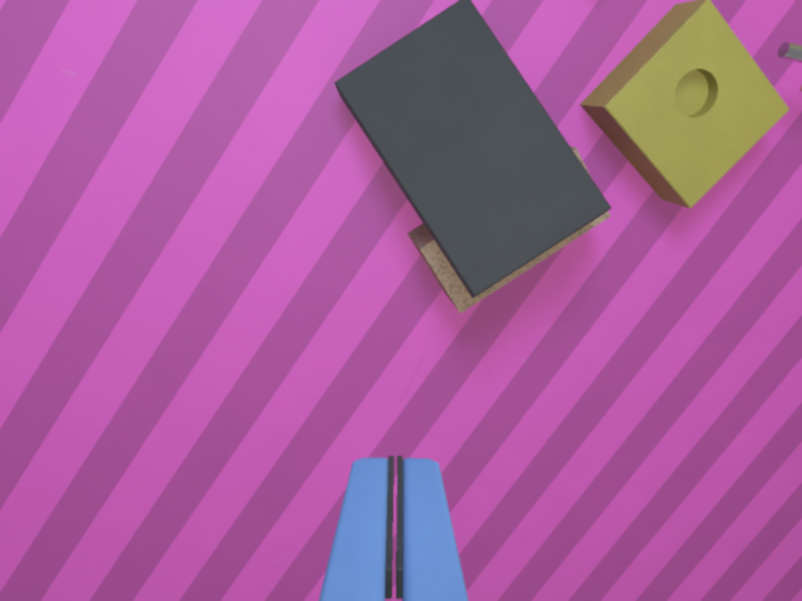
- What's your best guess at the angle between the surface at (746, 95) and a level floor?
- 0 deg.
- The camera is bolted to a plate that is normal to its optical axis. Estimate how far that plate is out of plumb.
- 70 deg.
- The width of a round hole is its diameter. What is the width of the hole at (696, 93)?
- 0.02m.
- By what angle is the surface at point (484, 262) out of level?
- 24 deg.
